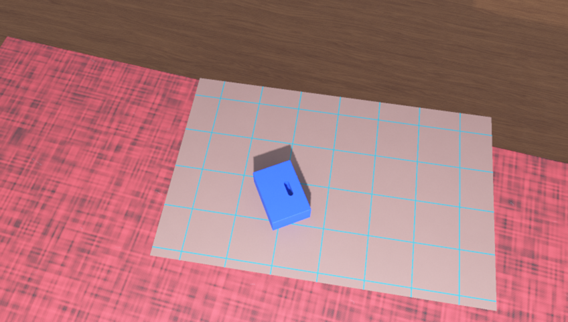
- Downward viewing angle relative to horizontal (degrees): 64
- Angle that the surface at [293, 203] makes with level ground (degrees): 0
